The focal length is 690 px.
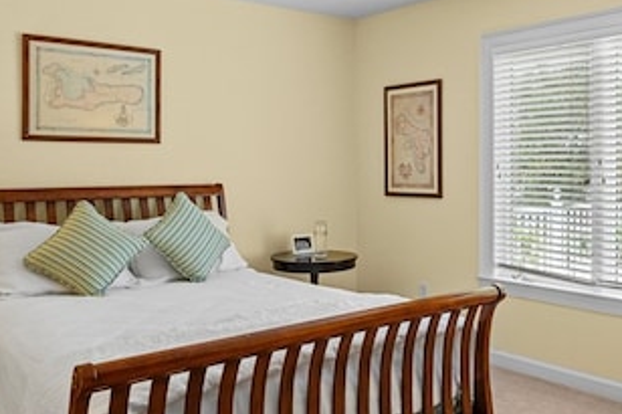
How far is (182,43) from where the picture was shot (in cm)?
468

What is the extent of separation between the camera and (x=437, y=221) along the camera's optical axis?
4.86 meters

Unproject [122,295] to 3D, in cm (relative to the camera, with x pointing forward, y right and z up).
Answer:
(356, -93, -44)

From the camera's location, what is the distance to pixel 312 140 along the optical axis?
5.34 meters

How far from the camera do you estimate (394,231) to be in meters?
5.22

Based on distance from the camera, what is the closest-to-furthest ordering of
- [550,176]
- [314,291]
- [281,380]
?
[281,380], [314,291], [550,176]

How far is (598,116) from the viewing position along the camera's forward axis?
382 cm

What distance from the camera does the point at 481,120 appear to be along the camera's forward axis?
4.50 metres

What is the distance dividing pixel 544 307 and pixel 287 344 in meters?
2.46

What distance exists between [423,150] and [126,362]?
11.2 ft

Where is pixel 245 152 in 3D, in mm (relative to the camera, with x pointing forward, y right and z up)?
(5015, -463, 399)

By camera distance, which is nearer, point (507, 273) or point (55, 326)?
point (55, 326)

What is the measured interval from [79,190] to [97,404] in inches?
99.3

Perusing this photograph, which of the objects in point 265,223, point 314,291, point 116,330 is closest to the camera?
point 116,330

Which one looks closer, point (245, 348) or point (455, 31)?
point (245, 348)

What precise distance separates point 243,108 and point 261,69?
327 mm

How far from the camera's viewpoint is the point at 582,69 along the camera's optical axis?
3.89 m

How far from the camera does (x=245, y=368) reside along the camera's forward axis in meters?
2.30

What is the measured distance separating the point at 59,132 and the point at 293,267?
1.69 meters

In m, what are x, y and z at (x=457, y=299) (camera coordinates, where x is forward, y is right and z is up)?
(2.69, 0.58, -0.36)

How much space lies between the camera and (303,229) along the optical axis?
5.32m

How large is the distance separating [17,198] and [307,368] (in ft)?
7.98

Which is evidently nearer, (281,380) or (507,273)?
(281,380)
